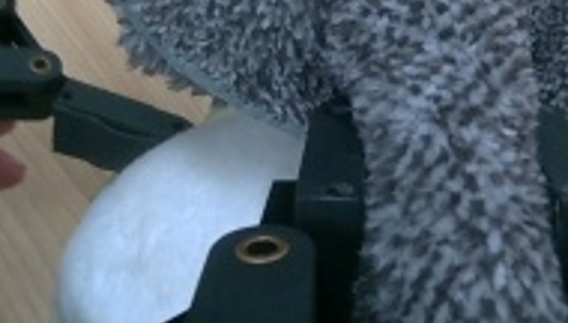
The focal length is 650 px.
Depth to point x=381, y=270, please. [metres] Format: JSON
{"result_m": 0.074}
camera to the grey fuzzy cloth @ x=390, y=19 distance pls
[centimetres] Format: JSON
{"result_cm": 8.2}
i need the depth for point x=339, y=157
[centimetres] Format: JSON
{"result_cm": 8.5}
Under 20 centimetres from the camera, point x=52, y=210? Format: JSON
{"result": false}
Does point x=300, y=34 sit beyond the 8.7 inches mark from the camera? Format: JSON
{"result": false}
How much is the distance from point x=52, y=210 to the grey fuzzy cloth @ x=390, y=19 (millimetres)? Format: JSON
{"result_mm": 212}
